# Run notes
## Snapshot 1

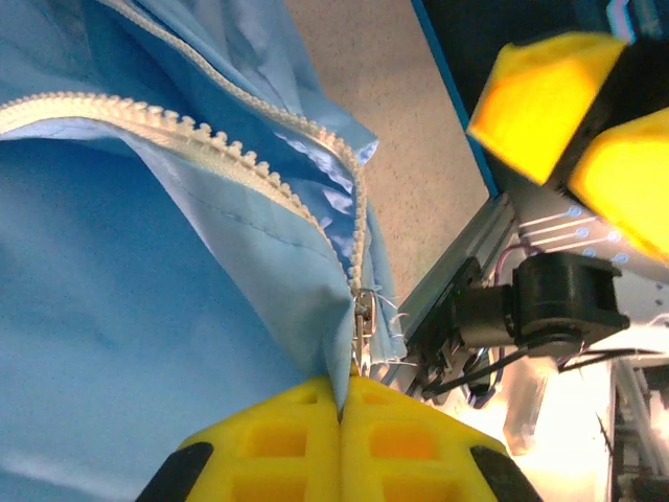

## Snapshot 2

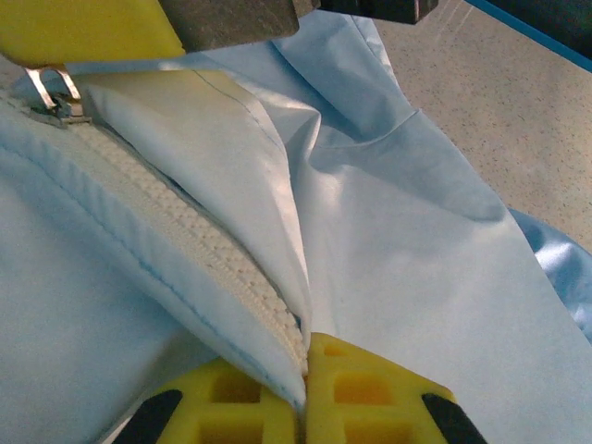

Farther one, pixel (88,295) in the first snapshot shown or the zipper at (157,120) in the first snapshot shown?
pixel (88,295) in the first snapshot shown
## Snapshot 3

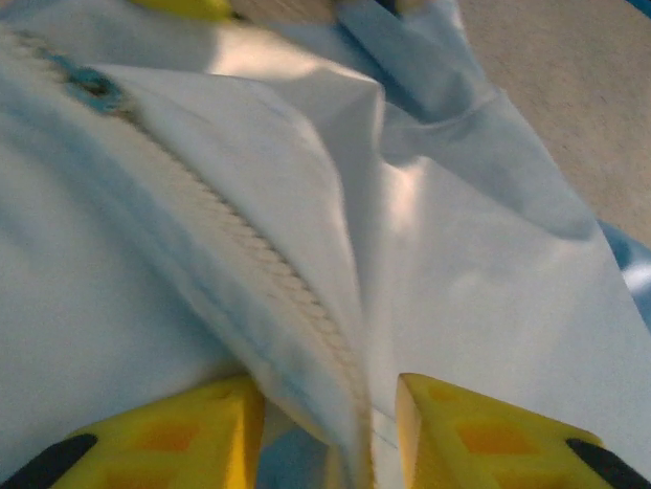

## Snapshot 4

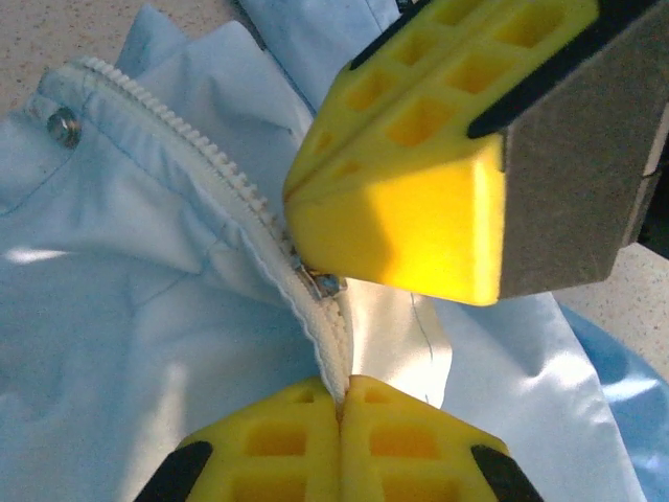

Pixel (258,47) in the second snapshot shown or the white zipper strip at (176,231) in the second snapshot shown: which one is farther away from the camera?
pixel (258,47) in the second snapshot shown
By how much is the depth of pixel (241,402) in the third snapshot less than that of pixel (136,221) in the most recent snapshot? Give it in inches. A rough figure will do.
1 in
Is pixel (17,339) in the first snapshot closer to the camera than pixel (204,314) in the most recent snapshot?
no
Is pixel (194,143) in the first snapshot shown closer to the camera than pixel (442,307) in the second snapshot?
yes
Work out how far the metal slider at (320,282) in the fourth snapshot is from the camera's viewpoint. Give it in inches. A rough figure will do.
around 3 in
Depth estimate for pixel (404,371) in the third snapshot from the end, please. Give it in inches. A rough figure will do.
around 3 in
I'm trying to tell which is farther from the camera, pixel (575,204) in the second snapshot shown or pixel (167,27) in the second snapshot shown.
pixel (575,204) in the second snapshot shown
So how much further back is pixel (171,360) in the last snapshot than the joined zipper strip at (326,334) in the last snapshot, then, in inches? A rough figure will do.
around 1 in
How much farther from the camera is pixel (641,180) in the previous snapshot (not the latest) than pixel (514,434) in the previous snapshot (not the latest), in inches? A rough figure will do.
around 10 in
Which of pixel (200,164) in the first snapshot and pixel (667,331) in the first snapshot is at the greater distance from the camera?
pixel (667,331) in the first snapshot
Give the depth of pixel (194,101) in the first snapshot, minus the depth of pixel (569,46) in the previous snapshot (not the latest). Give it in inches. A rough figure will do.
-6 in
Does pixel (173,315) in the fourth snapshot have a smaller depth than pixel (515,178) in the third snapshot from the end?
yes
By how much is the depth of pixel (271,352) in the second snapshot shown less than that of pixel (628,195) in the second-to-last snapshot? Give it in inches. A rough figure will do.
10 in
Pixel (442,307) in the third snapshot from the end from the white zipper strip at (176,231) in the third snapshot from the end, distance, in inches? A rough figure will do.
around 5 in
